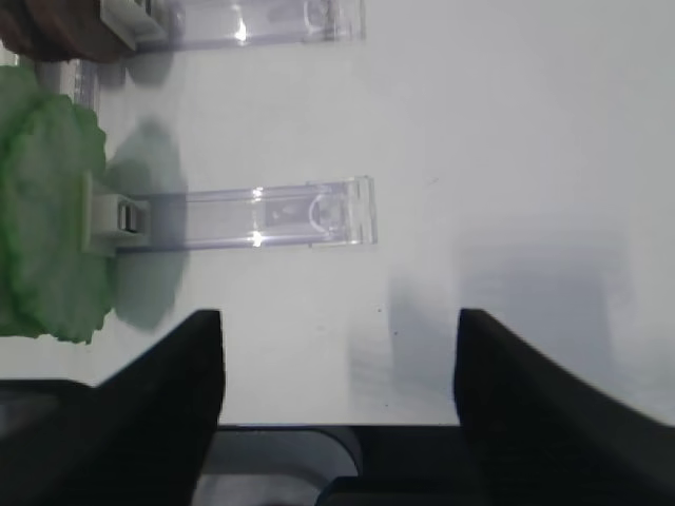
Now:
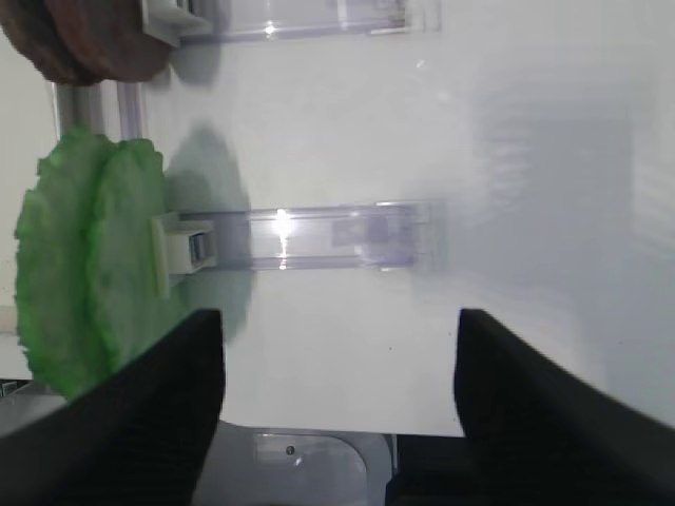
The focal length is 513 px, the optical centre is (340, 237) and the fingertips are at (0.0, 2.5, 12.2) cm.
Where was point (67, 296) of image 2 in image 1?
out of view
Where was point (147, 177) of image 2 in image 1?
[85, 140]
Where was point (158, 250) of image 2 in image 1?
[85, 203]
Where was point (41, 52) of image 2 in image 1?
[4, 14]
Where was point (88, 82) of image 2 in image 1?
[44, 55]
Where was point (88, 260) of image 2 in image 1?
[6, 162]
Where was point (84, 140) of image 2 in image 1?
[25, 77]
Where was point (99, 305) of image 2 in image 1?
[10, 206]
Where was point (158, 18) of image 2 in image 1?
[117, 14]
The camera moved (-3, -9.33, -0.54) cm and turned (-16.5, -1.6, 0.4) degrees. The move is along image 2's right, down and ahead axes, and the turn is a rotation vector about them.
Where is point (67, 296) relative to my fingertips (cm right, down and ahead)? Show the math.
In image 1: out of view, so can't triangulate
Depth by eye ≈ 18.7 cm
Right of the camera ≈ -9.8 cm
Down from the camera ≈ 2.1 cm
From the fingertips = (right, down, depth) − fingertips = (-9.8, 2.1, 18.7) − (0.0, 2.5, 12.2) = (-9.8, -0.4, 6.5) cm
If I closed now, would that point be between the fingertips? no
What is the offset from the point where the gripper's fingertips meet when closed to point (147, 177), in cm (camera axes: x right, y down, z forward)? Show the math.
In image 1: (85, 140)
Lens distortion: small
With the camera's turn undone = (85, 140) rotated by (16.5, 1.6, -0.4) degrees = (76, -22)
Shift in y = -22 − 177 = -199 px
Pixels from centre = -22 − 237 = -259 px
Depth = (focal length × move down − pixels from centre × move ahead) / shift = (513 × (-9.33) − (-259) × (-0.54)) / (-199) = (-4786.29 − 139.86) / (-199) = -4926.15 / (-199) = 24.8 cm
Right of the camera = (x − centre x) × depth / focal length = (147 − 340) × 24.8 / 513 = -9.3 cm
Down from the camera = (y − centre y) × depth / focal length = (177 − 237) × 24.8 / 513 = -2.9 cm
From the fingertips = (right, down, depth) − fingertips = (-9.3, -2.9, 24.8) − (0.0, 2.5, 12.2) = (-9.3, -5.4, 12.6) cm
If I closed now, would that point be between the fingertips? no
